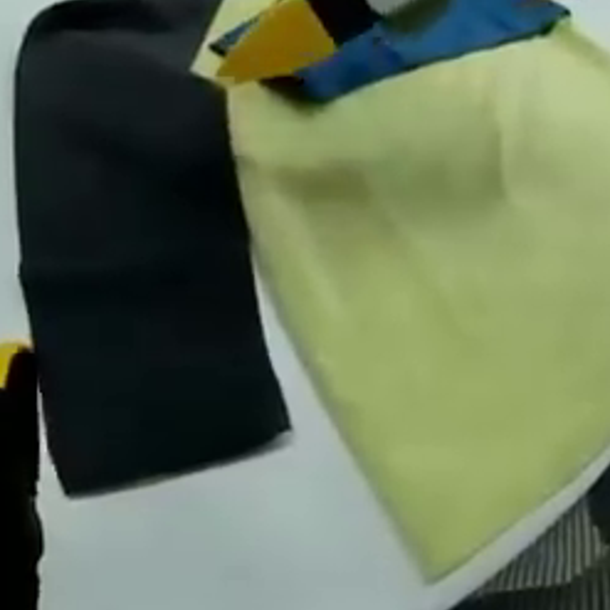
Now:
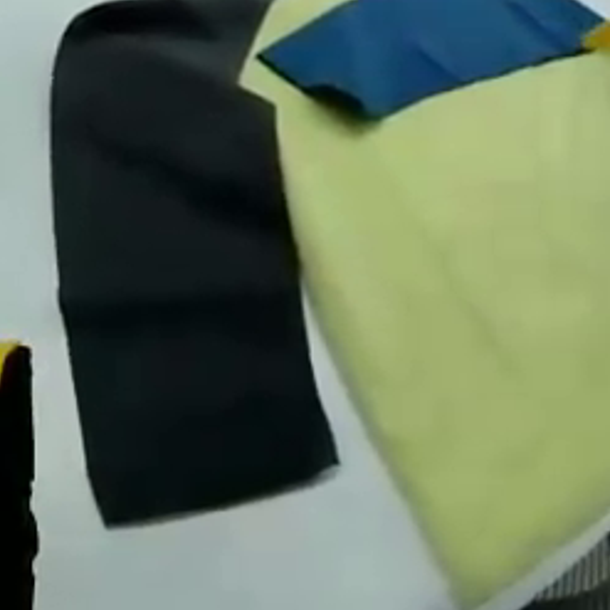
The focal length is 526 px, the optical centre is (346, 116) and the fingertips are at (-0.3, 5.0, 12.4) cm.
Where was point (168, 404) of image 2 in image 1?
[126, 375]
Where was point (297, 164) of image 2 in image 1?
[248, 145]
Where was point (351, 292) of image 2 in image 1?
[302, 265]
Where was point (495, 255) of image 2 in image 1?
[445, 228]
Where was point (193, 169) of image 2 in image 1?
[148, 153]
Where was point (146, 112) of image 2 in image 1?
[104, 101]
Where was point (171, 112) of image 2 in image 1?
[127, 100]
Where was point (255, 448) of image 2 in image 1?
[212, 417]
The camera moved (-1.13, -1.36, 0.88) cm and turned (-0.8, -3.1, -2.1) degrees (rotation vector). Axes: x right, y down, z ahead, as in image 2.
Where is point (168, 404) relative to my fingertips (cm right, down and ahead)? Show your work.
In image 1: (126, 375)
Lens distortion: too large to triangulate
Estimated depth ~ 16.0 cm
Right of the camera ~ -6.4 cm
Down from the camera ~ 10.3 cm
From the fingertips = (right, down, depth) - fingertips = (-6.4, 10.3, 16.0) - (-0.3, 5.0, 12.4) = (-6.1, 5.3, 3.6) cm
Between the fingers? no
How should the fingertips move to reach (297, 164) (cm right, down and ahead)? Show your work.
In image 1: (248, 145)
Lens distortion: small
Without the rotation = (248, 145) rotated by (0.8, 3.1, 2.1) degrees = (276, 134)
Disparity in y = 134 - 164 = -30 px
Pixels from centre = 134 - 116 = 18 px
Depth = (focal length * move down - pixels from centre * move ahead) / disparity = (526 * (-1.36) - 18 * 0.88) / (-30) = (-715.36 - 15.84) / (-30) = -731.2 / (-30) = 24.4 cm
Right of the camera = (x - centre x) * depth / focal length = (297 - 346) * 24.4 / 526 = -2.3 cm
Down from the camera = (y - centre y) * depth / focal length = (164 - 116) * 24.4 / 526 = 2.2 cm
From the fingertips = (right, down, depth) - fingertips = (-2.3, 2.2, 24.4) - (-0.3, 5.0, 12.4) = (-2.0, -2.8, 12.0) cm
Between the fingers? no
